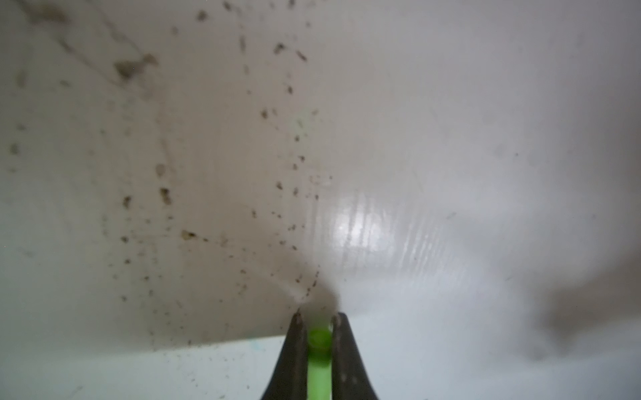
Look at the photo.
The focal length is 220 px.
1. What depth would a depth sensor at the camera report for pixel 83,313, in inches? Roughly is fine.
3
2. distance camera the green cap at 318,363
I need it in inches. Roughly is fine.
4
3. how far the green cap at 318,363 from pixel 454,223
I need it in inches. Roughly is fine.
3
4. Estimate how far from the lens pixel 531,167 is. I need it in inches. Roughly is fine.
3
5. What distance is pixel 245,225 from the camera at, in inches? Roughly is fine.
3
